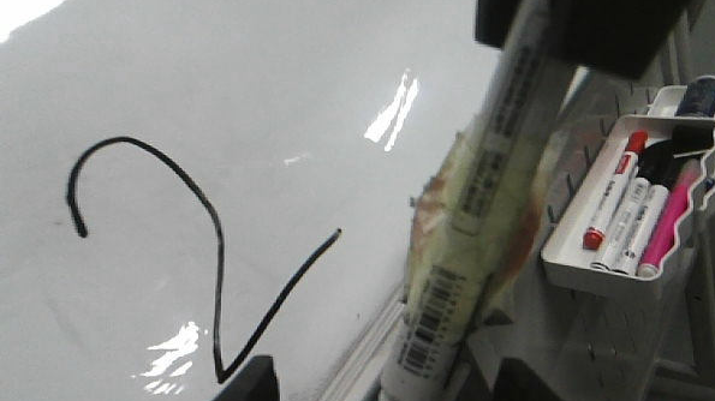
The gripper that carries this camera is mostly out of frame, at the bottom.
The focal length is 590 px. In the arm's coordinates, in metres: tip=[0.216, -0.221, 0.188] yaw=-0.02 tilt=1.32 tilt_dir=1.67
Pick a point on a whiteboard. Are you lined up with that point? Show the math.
Whiteboard: at (240, 75)
Where the gripper would land if it went straight down: (383, 399)
Offset right in the image ≈ -0.062 m
Offset up in the image ≈ 0.183 m
Image right, in the arm's axes = (cos(yaw), sin(yaw)) = (cos(-0.02), sin(-0.02)) = (1.000, -0.020)
Image up, in the arm's axes = (-sin(yaw), cos(yaw)) = (0.020, 1.000)
Move = offset right × image right + offset up × image up = -0.062 × (1.000, -0.020) + 0.183 × (0.020, 1.000) = (-0.058, 0.184) m
New position = tip + move = (0.216, -0.221) + (-0.058, 0.184) = (0.158, -0.037) m
Distance to move = √((-0.058)² + 0.184²) = 0.193 m
Lined up (within 0.02 m)? 0.193 ≥ 0.02, so no
